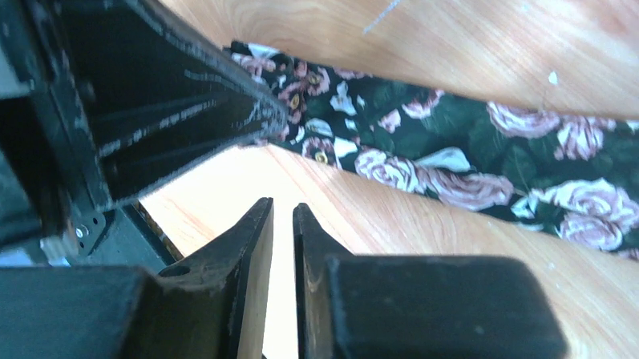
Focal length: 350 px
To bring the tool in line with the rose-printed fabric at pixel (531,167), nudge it right.
